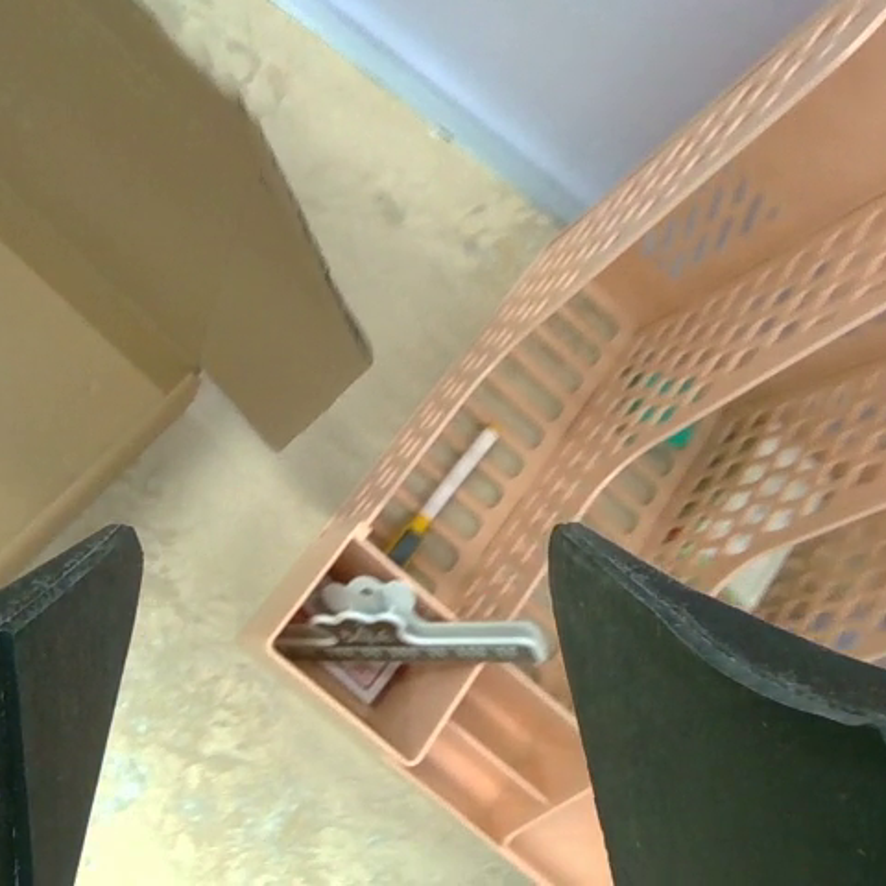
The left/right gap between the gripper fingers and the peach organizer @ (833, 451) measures 24.9 cm to the right.
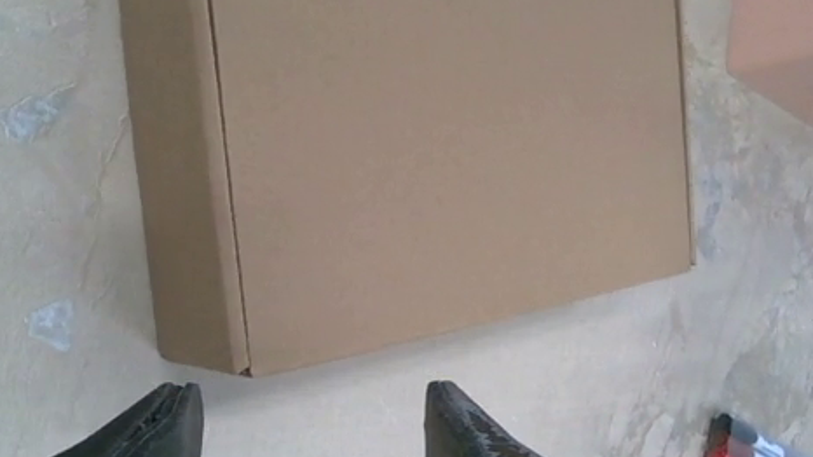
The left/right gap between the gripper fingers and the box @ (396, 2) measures 2.4 cm to the right.
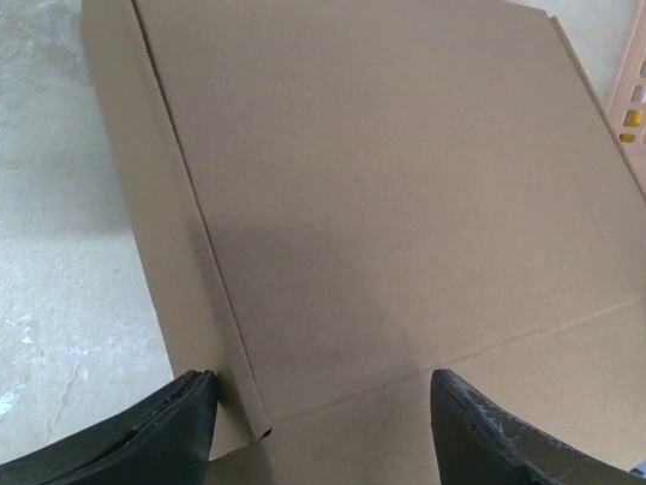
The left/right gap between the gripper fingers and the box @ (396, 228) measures 2.3 cm to the right.
